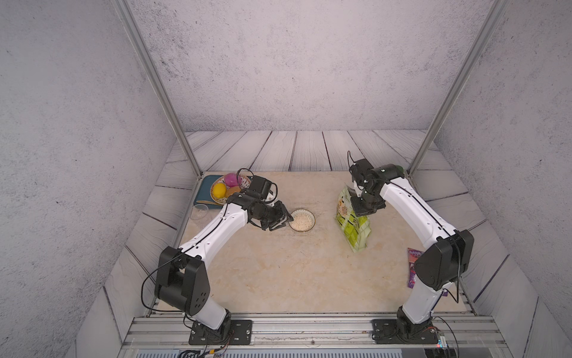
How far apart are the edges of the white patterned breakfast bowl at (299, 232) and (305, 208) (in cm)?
10.6
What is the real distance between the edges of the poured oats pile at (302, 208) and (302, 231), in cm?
10.3
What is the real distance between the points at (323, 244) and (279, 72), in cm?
72.2
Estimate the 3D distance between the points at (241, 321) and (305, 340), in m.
0.22
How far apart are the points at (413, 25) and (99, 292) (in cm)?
128.6
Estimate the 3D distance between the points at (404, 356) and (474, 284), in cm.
39.5
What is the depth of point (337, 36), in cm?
79.1
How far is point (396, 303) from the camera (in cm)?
81.3
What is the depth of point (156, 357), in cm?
70.9
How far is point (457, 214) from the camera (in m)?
0.93
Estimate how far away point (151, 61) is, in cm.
83.4
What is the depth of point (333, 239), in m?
0.98
